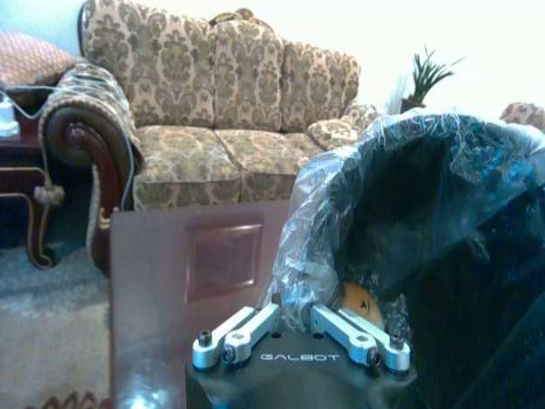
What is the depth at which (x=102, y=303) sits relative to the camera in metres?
1.363

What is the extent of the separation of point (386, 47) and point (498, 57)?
1.131m

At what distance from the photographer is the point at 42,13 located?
5.659 feet

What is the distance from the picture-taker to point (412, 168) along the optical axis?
0.818 ft

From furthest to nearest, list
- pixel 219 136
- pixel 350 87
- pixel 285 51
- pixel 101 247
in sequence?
pixel 350 87
pixel 285 51
pixel 219 136
pixel 101 247

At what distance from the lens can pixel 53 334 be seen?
3.942ft

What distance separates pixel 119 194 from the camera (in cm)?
136.2

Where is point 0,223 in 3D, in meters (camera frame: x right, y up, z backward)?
(-1.235, -0.066, -1.307)

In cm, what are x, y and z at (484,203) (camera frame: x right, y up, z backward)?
(17.4, 0.1, -23.1)

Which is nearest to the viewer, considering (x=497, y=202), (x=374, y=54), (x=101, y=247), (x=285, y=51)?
(x=497, y=202)

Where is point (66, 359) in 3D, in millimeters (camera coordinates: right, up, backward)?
(-818, -460, -1135)

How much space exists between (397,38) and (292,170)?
82.05 inches

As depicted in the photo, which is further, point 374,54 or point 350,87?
point 374,54

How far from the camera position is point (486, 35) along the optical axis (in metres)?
2.975

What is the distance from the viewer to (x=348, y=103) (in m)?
2.523

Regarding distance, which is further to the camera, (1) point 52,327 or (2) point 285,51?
(2) point 285,51

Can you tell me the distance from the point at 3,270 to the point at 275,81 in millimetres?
1812

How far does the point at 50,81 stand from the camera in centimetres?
146.2

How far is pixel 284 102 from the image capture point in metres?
2.258

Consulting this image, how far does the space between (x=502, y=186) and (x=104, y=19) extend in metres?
1.960

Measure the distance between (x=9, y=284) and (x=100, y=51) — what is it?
39.99 inches

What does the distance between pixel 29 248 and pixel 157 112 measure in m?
0.869
